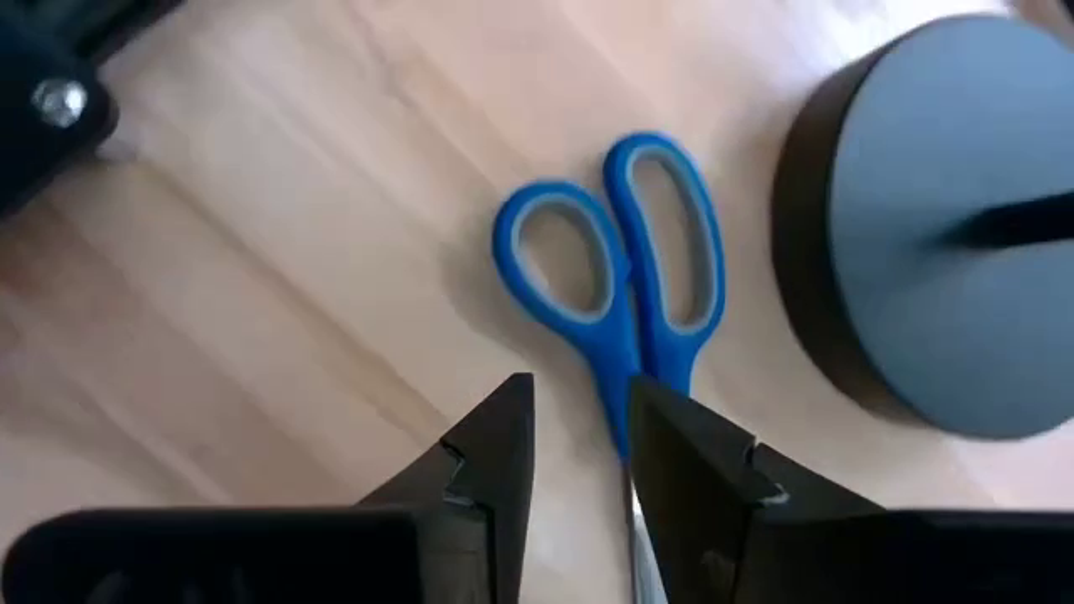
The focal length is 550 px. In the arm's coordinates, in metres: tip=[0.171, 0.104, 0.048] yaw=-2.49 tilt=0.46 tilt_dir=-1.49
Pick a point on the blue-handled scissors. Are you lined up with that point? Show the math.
Blue-handled scissors: pixel (625, 287)
Spot straight below the gripper: (519, 374)
Gap right in the image: about 0.033 m
Gap up in the image: about 0.027 m
Image right, in the arm's axes = (cos(yaw), sin(yaw)) = (cos(-2.49), sin(-2.49)) = (-0.795, -0.606)
Image up, in the arm's axes = (-sin(yaw), cos(yaw)) = (0.606, -0.795)
Move = gap right * image right + gap up * image up = 0.033 * (-0.795, -0.606) + 0.027 * (0.606, -0.795) = (-0.010, -0.041) m
Goal = tip + move = (0.171, 0.104) + (-0.010, -0.041) = (0.161, 0.063) m
Distance to move = sqrt((-0.010)^2 + (-0.041)^2) = 0.042 m
Lined up (within 0.02 m)? 0.042 >= 0.02, so no
